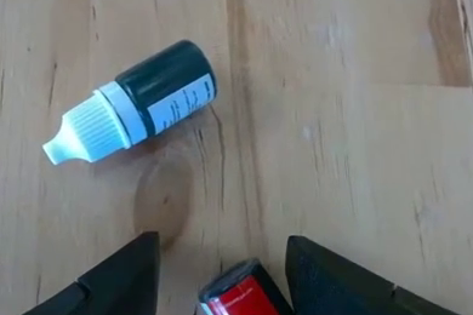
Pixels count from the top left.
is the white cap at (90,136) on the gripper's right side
no

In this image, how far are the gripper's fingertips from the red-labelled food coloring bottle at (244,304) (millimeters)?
approx 18 mm

